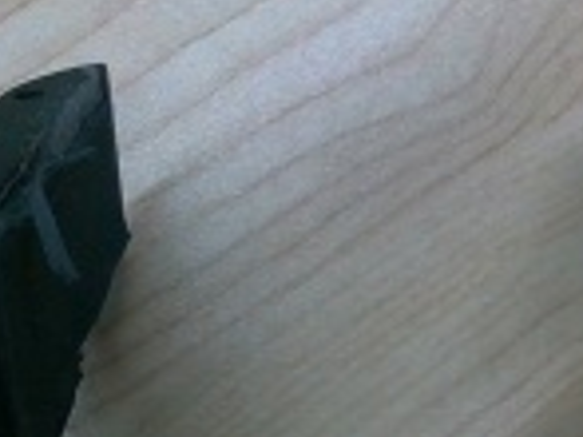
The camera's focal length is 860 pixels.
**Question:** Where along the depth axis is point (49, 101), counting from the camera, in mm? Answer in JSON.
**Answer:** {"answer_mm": 86}

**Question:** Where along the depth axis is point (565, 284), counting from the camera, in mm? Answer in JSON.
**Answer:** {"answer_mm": 105}

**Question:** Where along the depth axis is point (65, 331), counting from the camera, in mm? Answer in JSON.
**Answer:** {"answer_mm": 81}

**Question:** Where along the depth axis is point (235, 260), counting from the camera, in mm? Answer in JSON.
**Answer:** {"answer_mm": 108}

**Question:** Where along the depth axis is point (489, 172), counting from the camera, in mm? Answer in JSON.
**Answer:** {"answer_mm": 110}

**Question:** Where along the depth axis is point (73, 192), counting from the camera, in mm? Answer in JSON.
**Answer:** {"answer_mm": 82}

